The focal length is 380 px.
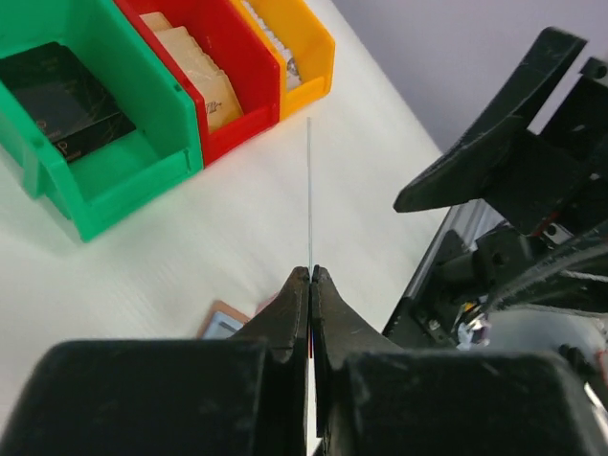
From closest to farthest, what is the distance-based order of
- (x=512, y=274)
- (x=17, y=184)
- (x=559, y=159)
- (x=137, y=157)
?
(x=559, y=159) < (x=17, y=184) < (x=137, y=157) < (x=512, y=274)

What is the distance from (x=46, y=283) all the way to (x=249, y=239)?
174mm

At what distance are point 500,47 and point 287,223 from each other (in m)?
0.485

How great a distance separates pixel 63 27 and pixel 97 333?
0.263m

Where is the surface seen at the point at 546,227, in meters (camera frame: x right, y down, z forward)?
(0.141, 0.000, 0.213)

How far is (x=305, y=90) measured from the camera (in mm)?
453

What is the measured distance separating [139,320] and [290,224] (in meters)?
0.186

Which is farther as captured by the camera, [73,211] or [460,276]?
[460,276]

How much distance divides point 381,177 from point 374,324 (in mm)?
221

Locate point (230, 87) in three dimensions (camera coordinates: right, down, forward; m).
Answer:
(-0.081, -0.155, 0.412)

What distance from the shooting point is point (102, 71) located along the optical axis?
0.330 metres

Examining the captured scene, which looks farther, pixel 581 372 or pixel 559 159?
pixel 581 372

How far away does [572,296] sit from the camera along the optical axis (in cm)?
17.5

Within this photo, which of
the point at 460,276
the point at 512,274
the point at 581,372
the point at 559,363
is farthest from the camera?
the point at 581,372

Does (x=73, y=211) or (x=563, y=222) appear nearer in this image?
(x=563, y=222)

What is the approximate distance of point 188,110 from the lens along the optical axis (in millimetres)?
302

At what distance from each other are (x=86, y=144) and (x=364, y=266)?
0.321 metres

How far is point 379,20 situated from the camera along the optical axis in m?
0.677

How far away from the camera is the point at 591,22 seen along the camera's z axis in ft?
1.729

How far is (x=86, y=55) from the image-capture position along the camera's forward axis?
1.082 ft

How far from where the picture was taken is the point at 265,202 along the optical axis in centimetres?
41.1

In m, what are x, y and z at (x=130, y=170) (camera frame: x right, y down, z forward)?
(-0.154, -0.052, 0.333)

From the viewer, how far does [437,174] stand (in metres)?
0.198
